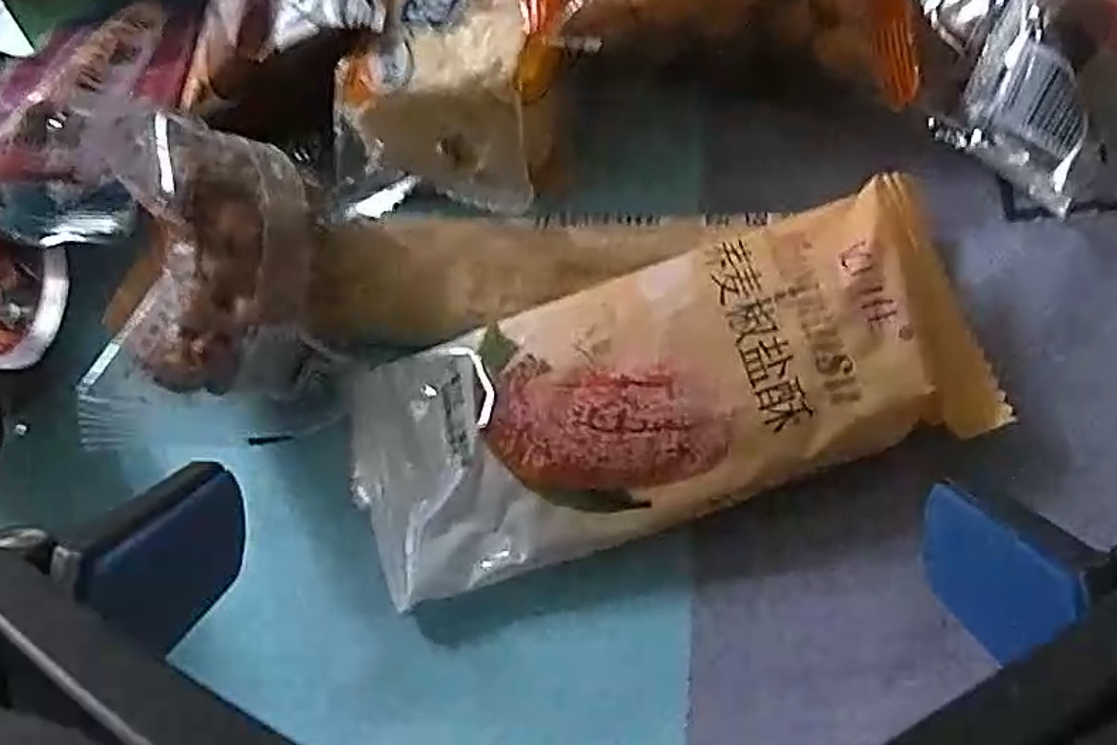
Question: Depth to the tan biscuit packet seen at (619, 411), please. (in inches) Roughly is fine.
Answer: 7in

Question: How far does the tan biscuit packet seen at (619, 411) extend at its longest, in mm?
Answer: 111mm

